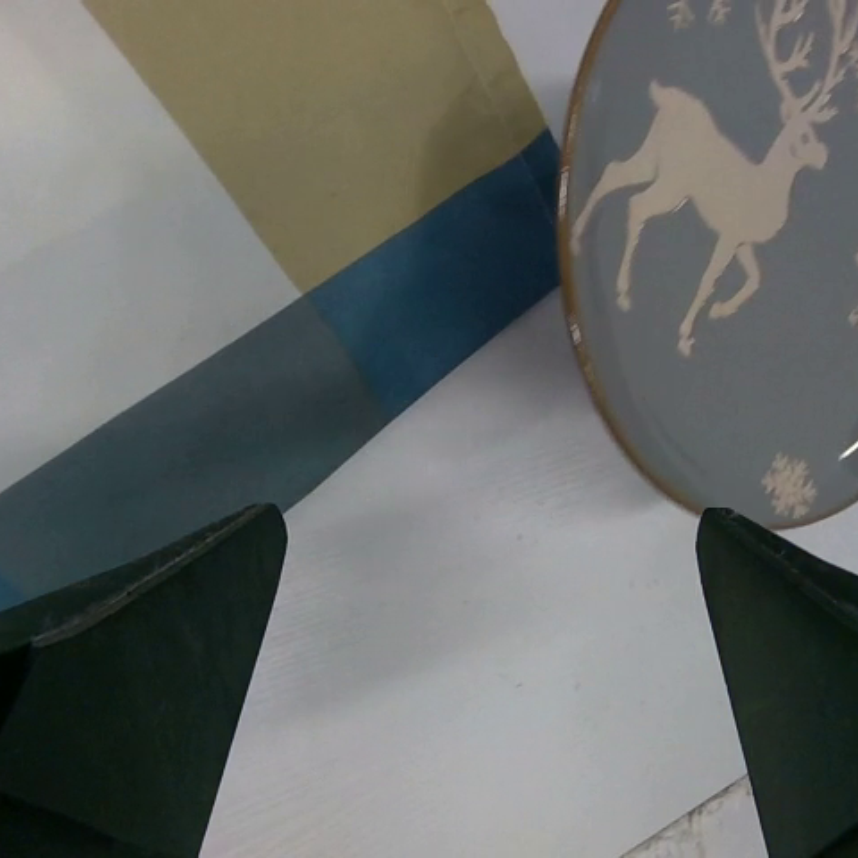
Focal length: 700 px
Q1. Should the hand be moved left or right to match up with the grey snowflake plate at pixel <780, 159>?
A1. right

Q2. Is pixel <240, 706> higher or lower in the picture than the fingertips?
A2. lower

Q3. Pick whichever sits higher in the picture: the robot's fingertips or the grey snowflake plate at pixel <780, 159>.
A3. the grey snowflake plate at pixel <780, 159>

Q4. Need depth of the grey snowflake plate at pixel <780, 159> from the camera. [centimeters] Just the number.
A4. 23.5

